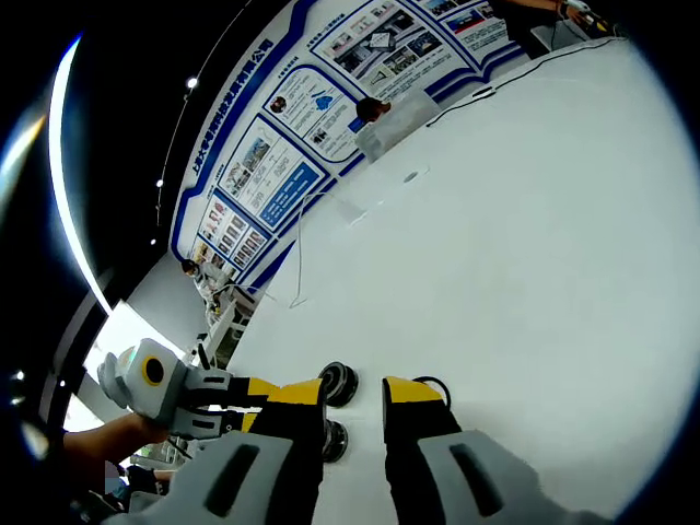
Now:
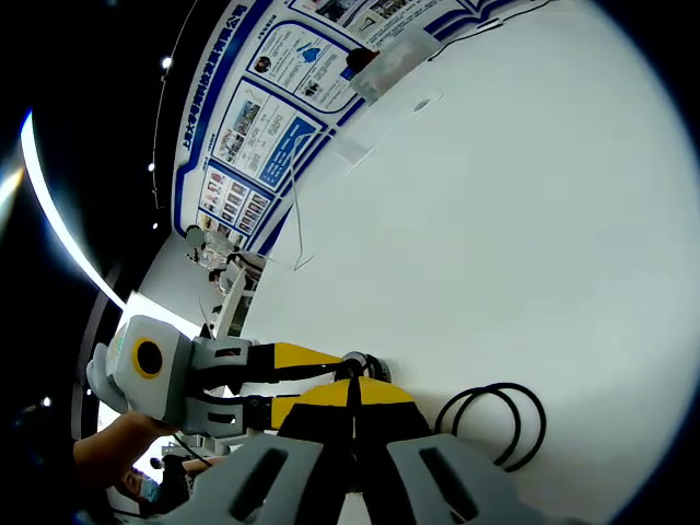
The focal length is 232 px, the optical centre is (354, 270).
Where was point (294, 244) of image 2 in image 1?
[293, 283]
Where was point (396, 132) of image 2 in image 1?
[387, 200]
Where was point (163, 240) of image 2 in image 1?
[158, 257]
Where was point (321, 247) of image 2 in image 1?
[315, 291]
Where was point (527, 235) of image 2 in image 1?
[453, 290]
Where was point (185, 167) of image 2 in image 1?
[191, 191]
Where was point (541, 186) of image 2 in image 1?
[471, 257]
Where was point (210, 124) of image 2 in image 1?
[221, 153]
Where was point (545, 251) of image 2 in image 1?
[461, 300]
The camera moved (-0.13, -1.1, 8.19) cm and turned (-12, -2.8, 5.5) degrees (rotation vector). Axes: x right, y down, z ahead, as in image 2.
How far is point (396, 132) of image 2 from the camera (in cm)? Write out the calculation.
Same point in image 1: (387, 200)
Lens distortion: too large to triangulate
Depth ≈ 36.3 cm
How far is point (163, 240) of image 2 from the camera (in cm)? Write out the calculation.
Same point in image 1: (158, 257)
Lens distortion: too large to triangulate
Depth ≈ 327.6 cm
